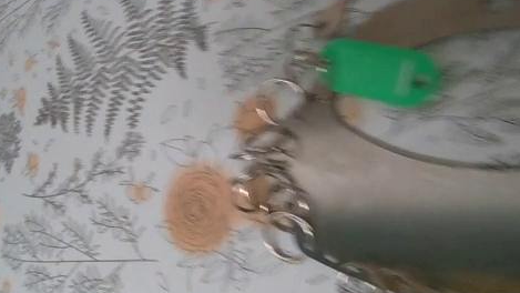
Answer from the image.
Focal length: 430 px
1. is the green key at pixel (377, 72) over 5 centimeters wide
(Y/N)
N.
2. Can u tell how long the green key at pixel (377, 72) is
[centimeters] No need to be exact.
About 4 centimeters, I think.
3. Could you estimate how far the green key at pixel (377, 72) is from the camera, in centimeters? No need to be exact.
Maybe 17 centimeters.
